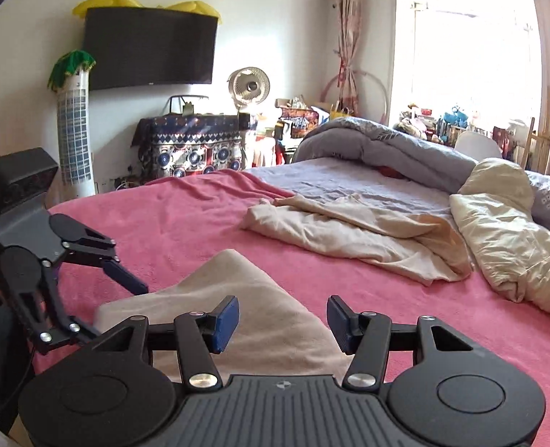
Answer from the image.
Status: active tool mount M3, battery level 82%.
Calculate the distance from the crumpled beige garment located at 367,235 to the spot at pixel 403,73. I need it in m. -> about 2.64 metres
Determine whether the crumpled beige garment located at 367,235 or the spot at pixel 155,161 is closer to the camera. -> the crumpled beige garment located at 367,235
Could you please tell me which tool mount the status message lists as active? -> The active tool mount is M3.
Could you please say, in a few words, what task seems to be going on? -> Handling or folding laundry
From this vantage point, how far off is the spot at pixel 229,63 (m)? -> about 1.74 metres
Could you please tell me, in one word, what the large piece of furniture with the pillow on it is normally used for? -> Sleeping
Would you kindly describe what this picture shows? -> A black robot gripper is positioned over a bed with a pink cover and several crumpled beige cloth items, in a bright room with a wall-mounted screen and cluttered surfaces in the background.
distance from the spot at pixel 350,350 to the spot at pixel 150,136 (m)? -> about 1.54 metres
